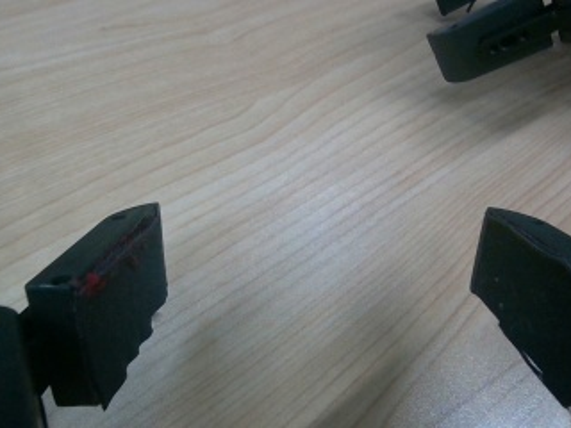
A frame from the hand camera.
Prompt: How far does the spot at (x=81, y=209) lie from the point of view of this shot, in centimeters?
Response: 13.7

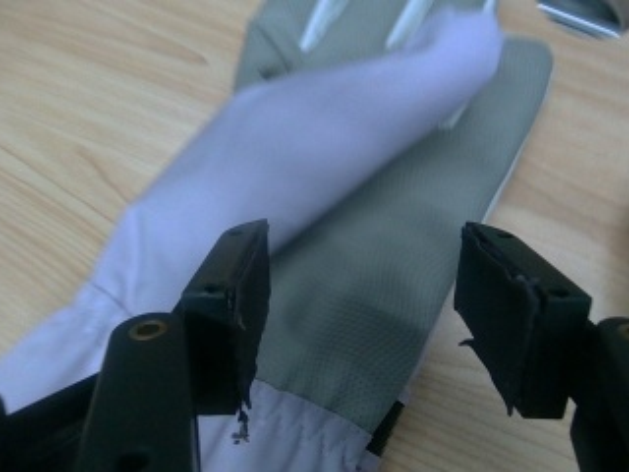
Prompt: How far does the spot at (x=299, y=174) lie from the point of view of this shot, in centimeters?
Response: 11.8

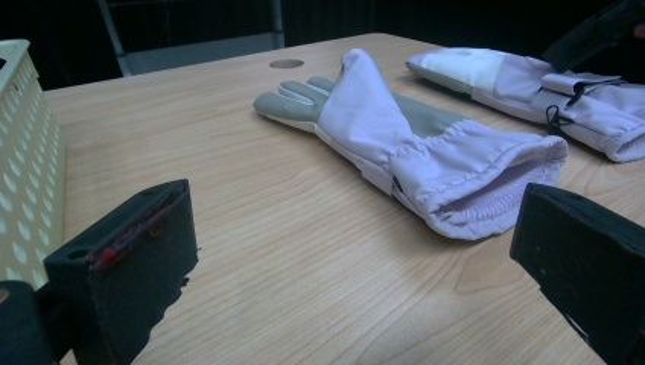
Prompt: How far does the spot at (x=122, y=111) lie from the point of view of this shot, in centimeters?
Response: 34.2

